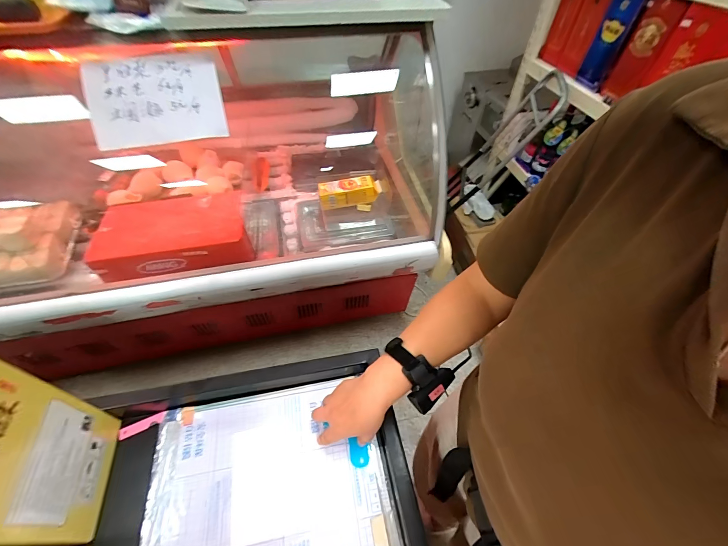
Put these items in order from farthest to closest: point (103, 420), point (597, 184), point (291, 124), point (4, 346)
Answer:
point (291, 124), point (4, 346), point (103, 420), point (597, 184)

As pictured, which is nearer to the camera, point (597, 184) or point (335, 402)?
point (597, 184)

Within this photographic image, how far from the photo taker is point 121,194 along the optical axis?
1023mm

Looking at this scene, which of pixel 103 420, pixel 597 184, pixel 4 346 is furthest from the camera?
pixel 4 346

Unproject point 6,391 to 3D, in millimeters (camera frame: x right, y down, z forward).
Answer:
(-393, 130, 347)

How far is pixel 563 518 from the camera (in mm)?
195

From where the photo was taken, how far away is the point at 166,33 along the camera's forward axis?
0.68 m

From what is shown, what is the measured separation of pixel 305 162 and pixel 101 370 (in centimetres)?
106.8

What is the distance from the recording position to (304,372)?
55.5 cm

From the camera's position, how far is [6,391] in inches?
13.66

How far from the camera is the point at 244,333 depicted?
1.30 metres

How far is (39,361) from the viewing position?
3.407 ft

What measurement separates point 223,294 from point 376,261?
0.47 metres

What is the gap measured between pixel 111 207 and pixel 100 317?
14.29 inches

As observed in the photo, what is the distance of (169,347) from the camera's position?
4.008 feet

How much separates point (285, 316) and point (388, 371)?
0.94 metres

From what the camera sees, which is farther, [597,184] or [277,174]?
[277,174]

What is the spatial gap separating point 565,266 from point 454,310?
18.9 cm

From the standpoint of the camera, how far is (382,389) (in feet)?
1.36

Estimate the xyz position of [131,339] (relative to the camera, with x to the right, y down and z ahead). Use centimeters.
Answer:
(-83.6, 24.0, 113.5)

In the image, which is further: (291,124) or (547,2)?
(291,124)

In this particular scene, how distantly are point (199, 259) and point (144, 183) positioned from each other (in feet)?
1.53

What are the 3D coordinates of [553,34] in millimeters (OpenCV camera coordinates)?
(601, -759, 1003)
